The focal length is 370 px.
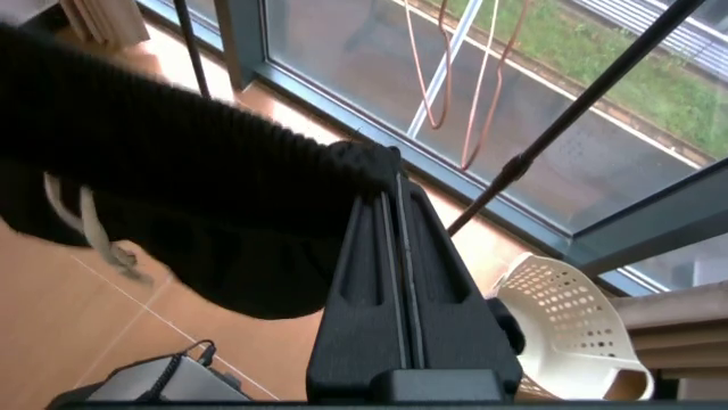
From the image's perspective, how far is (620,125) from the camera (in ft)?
3.376

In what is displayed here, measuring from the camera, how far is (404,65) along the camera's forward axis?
1.261 m

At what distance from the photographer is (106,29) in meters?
1.448

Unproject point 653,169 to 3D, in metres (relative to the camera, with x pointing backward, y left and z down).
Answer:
(-1.078, -0.869, -0.108)

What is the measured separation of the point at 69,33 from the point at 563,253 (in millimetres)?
2206

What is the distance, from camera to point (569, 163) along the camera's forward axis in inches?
48.03

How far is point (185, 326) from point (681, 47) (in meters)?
1.502

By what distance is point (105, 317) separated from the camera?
1.127m

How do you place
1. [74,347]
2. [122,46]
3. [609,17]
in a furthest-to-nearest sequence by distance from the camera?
[122,46]
[74,347]
[609,17]

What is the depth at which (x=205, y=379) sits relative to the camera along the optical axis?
2.911 ft

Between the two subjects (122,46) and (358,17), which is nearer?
(358,17)

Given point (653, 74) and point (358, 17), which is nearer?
point (653, 74)

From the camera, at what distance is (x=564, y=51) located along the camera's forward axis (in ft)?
3.120

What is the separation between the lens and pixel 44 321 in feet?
3.597

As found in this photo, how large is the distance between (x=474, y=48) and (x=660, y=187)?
70.9 cm

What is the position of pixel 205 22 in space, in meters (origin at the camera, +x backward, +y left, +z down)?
(-1.600, 0.681, -0.803)

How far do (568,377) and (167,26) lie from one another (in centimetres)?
205.0

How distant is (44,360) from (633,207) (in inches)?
73.80

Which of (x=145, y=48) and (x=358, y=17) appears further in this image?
(x=145, y=48)

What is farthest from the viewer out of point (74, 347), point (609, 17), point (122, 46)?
point (122, 46)

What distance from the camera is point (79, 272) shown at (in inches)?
45.91

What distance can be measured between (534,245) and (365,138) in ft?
2.650

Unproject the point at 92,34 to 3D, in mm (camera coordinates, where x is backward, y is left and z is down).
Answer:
(-1486, 1094, -697)
